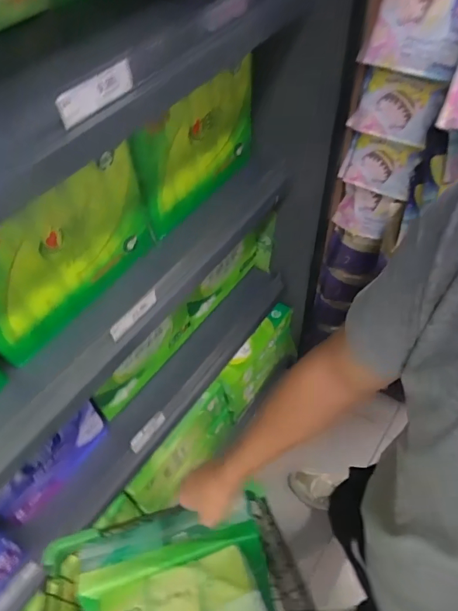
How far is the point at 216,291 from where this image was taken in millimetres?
1125

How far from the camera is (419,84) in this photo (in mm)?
707

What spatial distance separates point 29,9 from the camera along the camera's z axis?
2.047 feet

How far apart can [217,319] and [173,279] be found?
388 mm

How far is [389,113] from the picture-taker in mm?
753

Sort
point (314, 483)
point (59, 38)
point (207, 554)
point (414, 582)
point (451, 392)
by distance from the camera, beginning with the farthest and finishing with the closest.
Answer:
point (314, 483), point (59, 38), point (207, 554), point (414, 582), point (451, 392)

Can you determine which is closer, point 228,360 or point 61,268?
point 61,268

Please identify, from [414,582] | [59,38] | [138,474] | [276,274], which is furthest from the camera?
[276,274]

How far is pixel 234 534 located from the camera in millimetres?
627

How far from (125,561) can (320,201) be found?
821 millimetres

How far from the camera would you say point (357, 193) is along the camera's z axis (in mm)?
922

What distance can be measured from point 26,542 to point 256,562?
0.50 m

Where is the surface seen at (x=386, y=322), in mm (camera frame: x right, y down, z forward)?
(131, 14, 362)

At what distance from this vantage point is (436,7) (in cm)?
62.3

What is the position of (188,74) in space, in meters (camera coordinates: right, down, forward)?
(-0.051, -0.290, 0.547)

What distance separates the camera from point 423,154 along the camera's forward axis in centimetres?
80.4

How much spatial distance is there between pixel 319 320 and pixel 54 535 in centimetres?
82.3

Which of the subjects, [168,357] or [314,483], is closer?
[168,357]

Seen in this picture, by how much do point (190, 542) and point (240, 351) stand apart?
24.20 inches

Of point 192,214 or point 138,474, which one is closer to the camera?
point 192,214

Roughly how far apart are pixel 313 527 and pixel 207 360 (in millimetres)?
623

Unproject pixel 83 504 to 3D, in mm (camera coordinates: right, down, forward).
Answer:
(-303, 416, 906)

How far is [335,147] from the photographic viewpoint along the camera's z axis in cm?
92.3
